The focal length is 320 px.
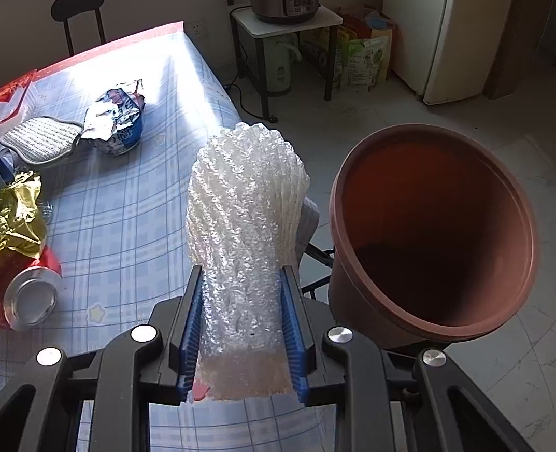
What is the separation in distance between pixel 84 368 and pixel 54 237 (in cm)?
27.4

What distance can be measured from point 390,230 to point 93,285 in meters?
0.41

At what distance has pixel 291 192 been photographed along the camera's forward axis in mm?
151

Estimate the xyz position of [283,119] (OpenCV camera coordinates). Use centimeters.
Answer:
(2.9, -47.0, 136.4)

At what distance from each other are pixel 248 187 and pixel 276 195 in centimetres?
1.4

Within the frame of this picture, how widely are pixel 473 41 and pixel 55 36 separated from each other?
1880 mm

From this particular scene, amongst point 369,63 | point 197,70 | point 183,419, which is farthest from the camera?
point 369,63

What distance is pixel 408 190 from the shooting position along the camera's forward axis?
0.43 m

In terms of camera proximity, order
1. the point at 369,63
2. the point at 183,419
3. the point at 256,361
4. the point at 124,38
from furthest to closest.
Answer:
the point at 369,63 > the point at 124,38 > the point at 183,419 > the point at 256,361

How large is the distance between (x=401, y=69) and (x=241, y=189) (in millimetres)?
1651

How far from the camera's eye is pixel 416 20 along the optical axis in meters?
1.15

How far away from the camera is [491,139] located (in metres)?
1.29

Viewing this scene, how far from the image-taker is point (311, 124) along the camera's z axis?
4.412 ft

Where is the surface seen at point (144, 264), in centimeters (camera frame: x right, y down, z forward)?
(-10.9, 3.4, 24.8)

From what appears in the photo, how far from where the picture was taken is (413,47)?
125.7 cm

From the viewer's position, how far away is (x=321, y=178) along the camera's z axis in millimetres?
1199

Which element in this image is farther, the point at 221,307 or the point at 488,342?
the point at 488,342

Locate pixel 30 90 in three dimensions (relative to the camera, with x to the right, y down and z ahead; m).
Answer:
(-0.398, -0.213, 0.367)

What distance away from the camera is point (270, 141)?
0.16 metres

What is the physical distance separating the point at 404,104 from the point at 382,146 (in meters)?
1.26

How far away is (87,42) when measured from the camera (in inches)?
41.06

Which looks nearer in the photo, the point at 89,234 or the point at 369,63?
the point at 89,234

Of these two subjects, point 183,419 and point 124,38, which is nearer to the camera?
point 183,419
